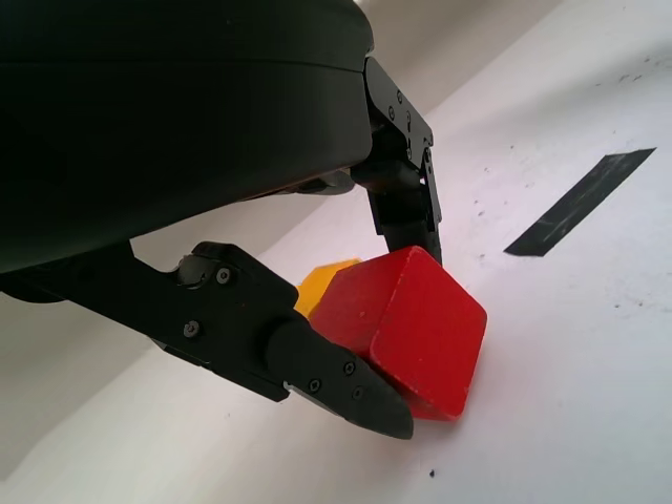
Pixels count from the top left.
Q: Figure out whether the point at (235, 83) or the point at (634, 310) is nearer the camera.
A: the point at (235, 83)
Q: Which is closest to the camera between the point at (128, 66) and the point at (464, 175)?
A: the point at (128, 66)
Q: How long would a straight line from the point at (605, 317) to the point at (575, 85) be in centimeters?
A: roughly 26.5 centimetres
Q: Find the depth of the point at (330, 452). Answer in centimeters.
A: roughly 18.5 centimetres
Q: What distance separates the point at (464, 175) from the point at (634, 310) in centimeters?
A: roughly 20.7 centimetres
